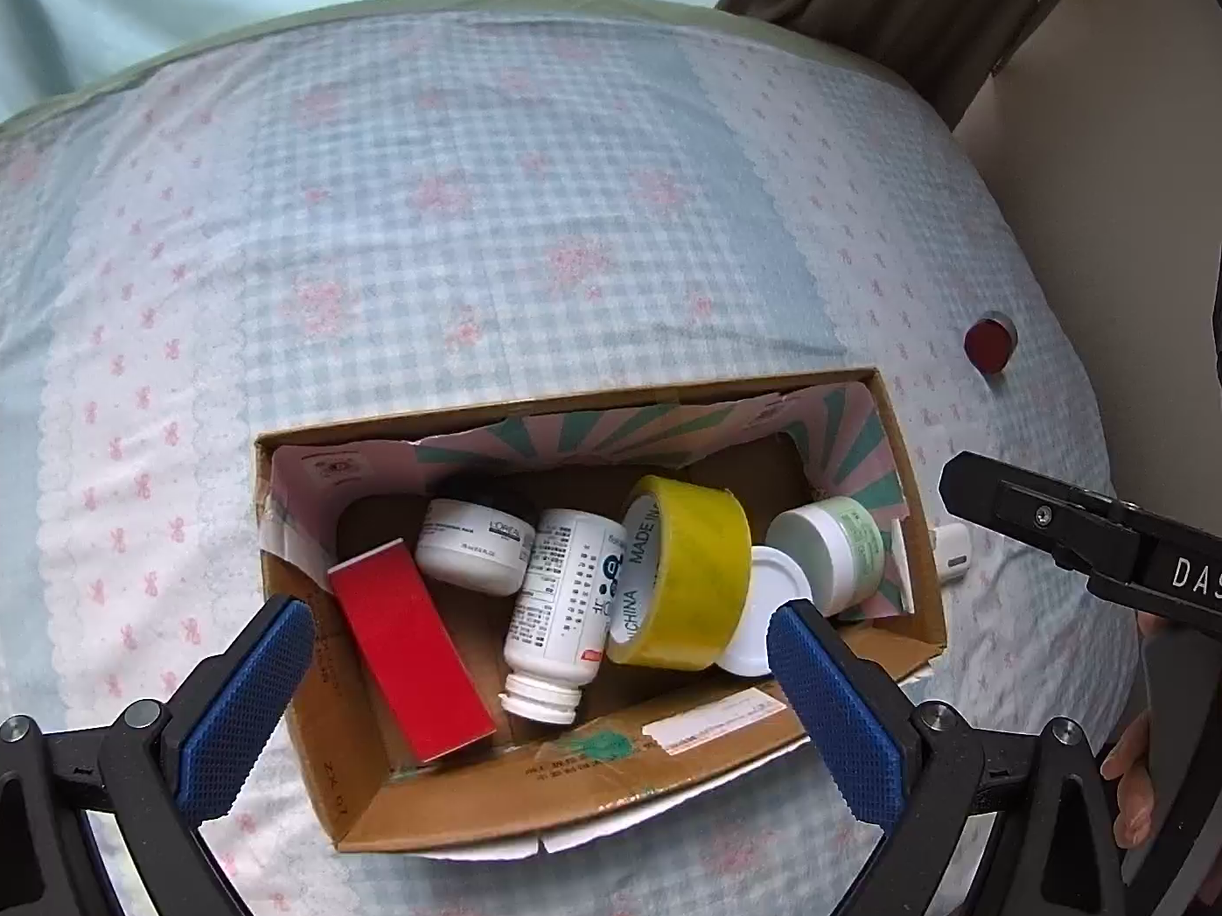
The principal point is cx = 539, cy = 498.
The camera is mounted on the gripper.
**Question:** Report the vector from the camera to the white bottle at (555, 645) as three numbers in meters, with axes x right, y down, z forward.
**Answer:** (0.005, 0.091, 0.243)

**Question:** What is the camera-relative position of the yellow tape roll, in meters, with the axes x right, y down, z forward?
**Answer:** (0.057, 0.056, 0.216)

